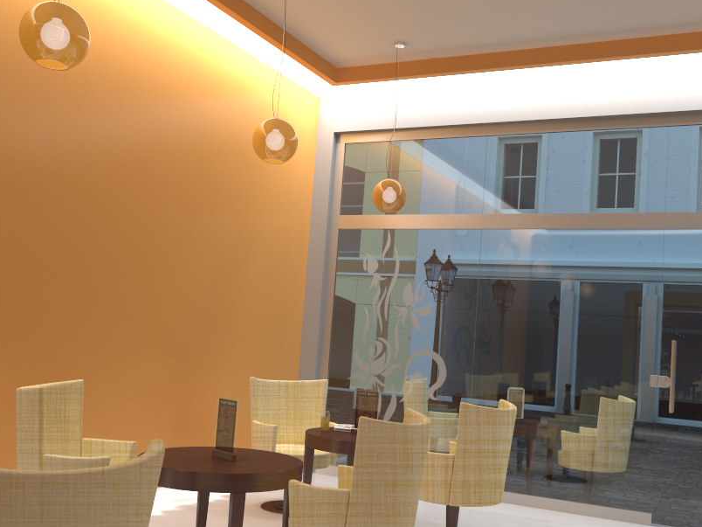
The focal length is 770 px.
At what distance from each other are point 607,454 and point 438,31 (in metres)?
3.87

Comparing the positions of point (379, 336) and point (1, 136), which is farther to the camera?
point (379, 336)

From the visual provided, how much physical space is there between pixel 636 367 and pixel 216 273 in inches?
145

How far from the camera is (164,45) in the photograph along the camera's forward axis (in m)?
6.13

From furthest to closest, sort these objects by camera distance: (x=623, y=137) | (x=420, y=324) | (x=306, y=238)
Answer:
1. (x=306, y=238)
2. (x=420, y=324)
3. (x=623, y=137)

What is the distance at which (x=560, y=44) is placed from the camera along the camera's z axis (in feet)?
21.6

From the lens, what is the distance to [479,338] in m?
7.18

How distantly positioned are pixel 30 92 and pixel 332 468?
14.8ft

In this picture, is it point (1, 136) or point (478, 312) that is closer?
point (1, 136)

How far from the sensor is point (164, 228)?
6159 mm

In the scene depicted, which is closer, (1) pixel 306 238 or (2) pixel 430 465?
(2) pixel 430 465

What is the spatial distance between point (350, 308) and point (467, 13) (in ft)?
10.2

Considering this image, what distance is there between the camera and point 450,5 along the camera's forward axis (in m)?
6.04

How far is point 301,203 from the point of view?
7.95m

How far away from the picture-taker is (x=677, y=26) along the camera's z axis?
605 cm

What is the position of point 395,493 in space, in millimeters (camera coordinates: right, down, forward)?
(207, 1076, 3593)

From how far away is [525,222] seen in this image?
7107 millimetres

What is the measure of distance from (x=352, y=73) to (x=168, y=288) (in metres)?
2.85

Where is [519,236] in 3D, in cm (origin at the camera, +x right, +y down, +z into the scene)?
(156, -25, 713)

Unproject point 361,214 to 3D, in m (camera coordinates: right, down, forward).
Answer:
(0.11, -0.50, 7.93)

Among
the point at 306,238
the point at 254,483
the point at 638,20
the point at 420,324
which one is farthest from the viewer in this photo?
the point at 306,238

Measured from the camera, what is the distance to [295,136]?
5.12 m

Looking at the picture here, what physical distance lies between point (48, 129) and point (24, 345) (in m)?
1.41
